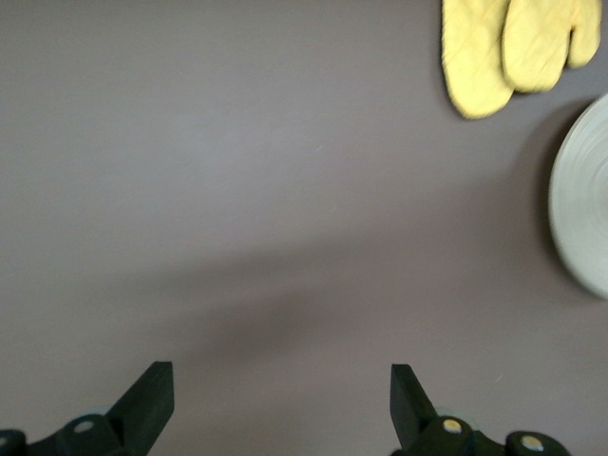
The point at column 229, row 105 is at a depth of 41.8 centimeters.
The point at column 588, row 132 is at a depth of 50.0 centimeters.
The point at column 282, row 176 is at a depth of 43.7 centimeters.
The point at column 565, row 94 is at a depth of 49.7 centimeters.
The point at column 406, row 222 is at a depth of 47.1 centimeters.
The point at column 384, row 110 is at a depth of 45.2 centimeters.
